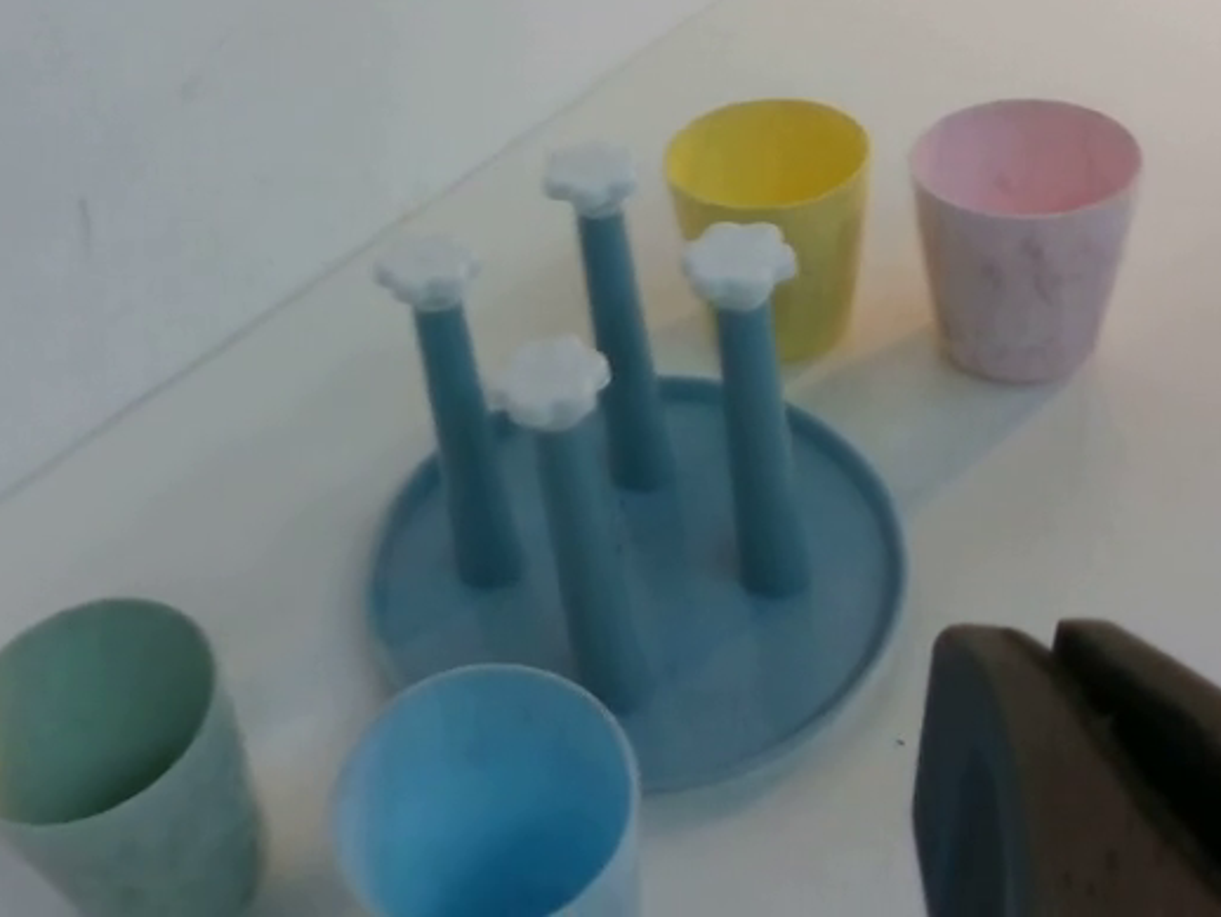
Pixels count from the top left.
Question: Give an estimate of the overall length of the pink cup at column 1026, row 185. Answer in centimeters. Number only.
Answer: 10.5

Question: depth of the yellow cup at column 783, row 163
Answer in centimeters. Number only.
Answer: 58.4

